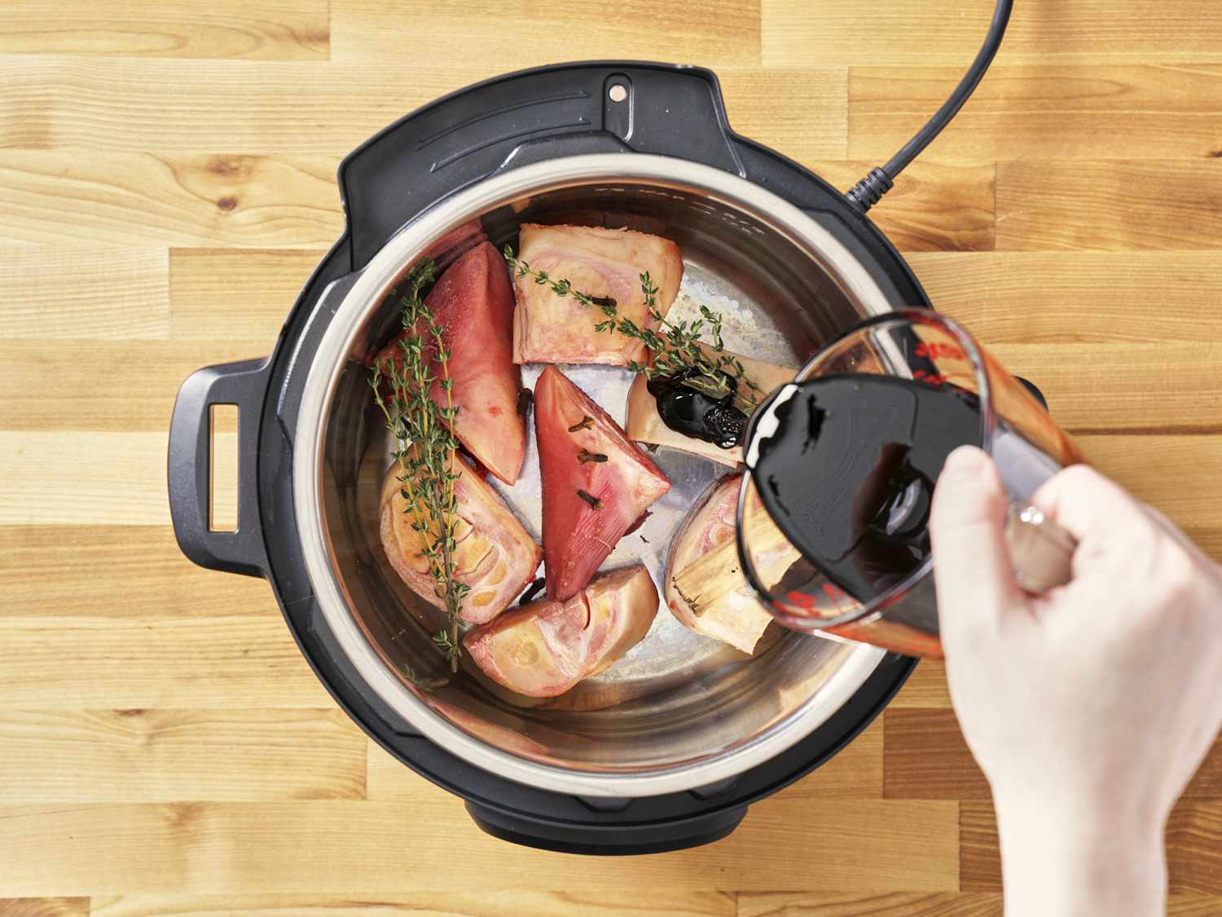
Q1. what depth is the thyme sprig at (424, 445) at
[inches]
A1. 19.0 in

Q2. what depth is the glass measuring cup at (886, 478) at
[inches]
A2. 16.0 in

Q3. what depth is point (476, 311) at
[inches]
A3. 19.5 in

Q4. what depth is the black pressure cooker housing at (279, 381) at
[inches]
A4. 17.6 in

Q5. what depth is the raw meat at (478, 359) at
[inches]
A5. 19.8 in

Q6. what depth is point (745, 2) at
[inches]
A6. 21.9 in

